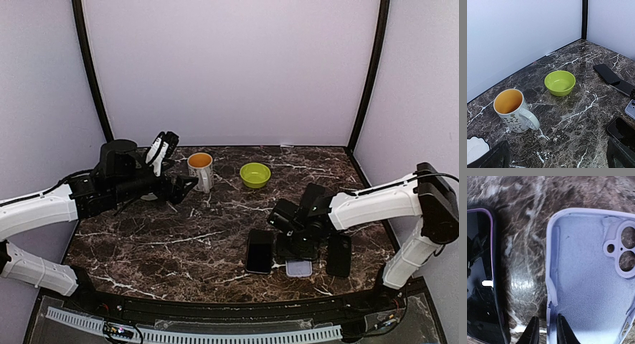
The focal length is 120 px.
Seen from the camera, the small white scalloped dish at (471, 149) lies at a depth of 0.299 metres.
Of point (604, 8) and point (520, 13), the camera is farther from point (604, 8).
The photo places point (532, 116) at a depth of 0.285 metres.
